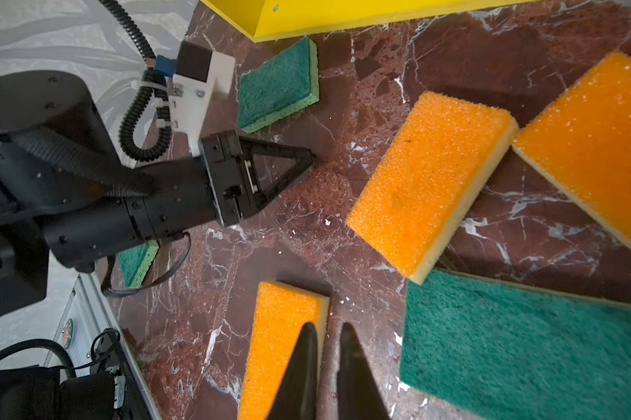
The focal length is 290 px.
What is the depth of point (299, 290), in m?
0.262
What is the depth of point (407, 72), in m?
0.265
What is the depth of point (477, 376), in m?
0.170
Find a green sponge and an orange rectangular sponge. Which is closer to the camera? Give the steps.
Green sponge: at (534, 356), depth: about 15.8 cm
Orange rectangular sponge: at (450, 146), depth: about 19.9 cm
Compare the depths: 15.8 < 19.9
Closer: green sponge
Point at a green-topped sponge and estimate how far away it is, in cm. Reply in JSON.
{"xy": [136, 259], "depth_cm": 43.9}
